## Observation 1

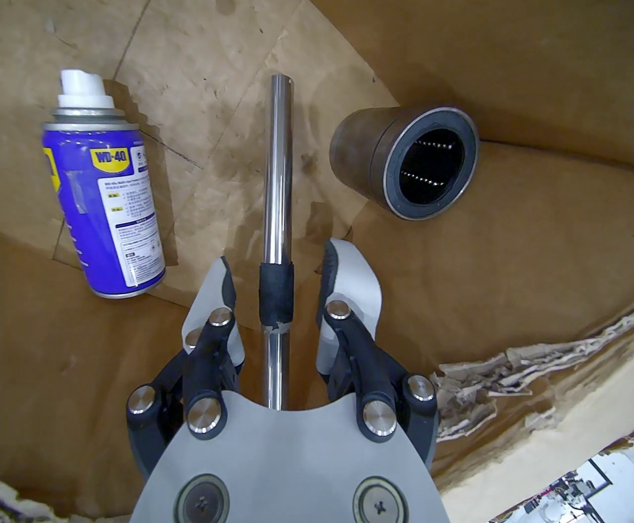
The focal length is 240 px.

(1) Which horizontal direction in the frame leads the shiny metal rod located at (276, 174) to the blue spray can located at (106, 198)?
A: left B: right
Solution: A
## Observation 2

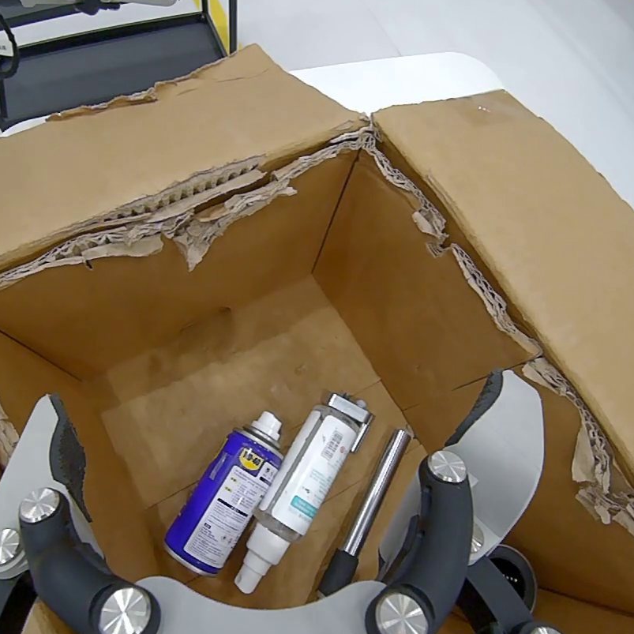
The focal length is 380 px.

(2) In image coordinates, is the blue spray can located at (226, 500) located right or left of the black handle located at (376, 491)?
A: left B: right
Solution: A
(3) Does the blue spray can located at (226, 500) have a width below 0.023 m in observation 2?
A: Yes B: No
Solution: B
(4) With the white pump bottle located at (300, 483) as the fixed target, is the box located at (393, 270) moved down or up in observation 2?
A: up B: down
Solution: B
